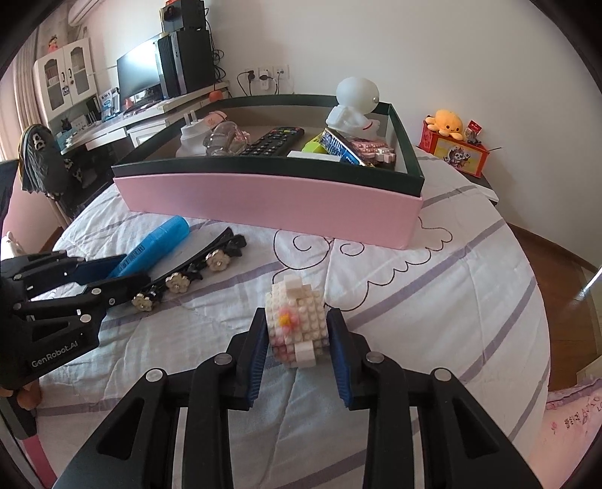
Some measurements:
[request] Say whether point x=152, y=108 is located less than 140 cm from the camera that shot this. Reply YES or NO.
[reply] YES.
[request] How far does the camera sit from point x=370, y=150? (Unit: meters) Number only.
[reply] 0.204
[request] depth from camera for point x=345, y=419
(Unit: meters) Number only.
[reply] 0.087
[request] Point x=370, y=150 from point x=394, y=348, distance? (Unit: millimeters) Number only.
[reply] 182
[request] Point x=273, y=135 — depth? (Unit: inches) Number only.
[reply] 10.1
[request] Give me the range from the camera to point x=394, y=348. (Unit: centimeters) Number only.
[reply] 10.8
